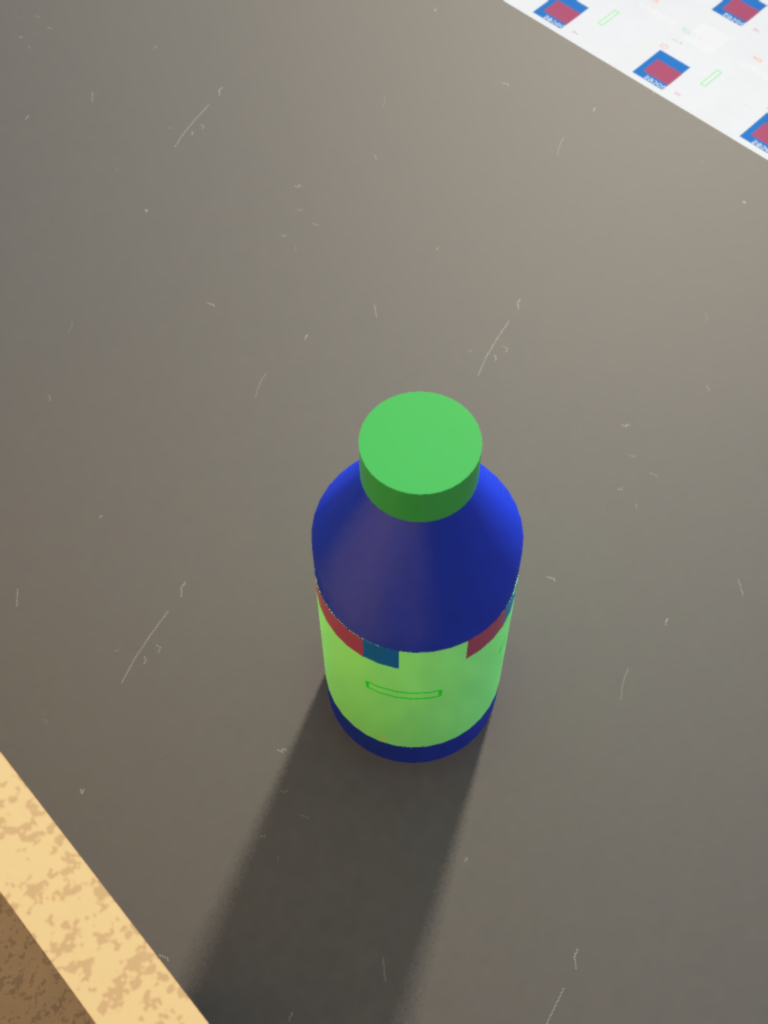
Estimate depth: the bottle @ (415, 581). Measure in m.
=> 0.324
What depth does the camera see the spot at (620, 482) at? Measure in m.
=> 0.475
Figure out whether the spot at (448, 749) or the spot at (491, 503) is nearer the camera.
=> spot at (491, 503)
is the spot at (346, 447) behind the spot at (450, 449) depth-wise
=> yes
